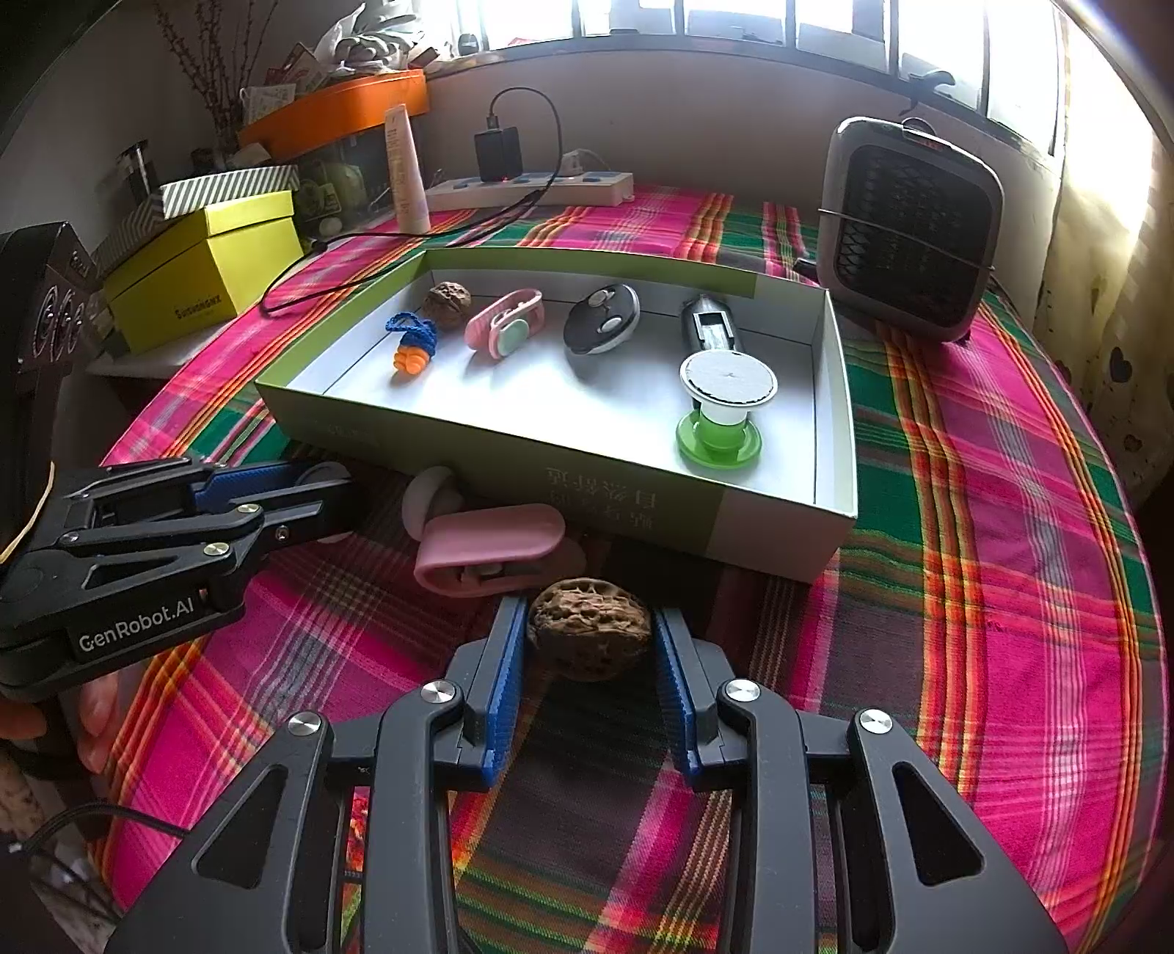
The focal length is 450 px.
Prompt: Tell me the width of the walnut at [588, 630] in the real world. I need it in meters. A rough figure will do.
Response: ~0.03 meters

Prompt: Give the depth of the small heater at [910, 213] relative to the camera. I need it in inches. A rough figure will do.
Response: ~7 inches

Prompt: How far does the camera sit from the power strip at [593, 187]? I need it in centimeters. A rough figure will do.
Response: ~38 centimeters

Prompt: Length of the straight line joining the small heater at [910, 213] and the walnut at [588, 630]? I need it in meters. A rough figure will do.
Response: ~0.28 meters

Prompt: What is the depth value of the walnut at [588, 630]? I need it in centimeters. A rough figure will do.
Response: ~10 centimeters

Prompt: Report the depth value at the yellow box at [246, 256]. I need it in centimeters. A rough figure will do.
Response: ~33 centimeters

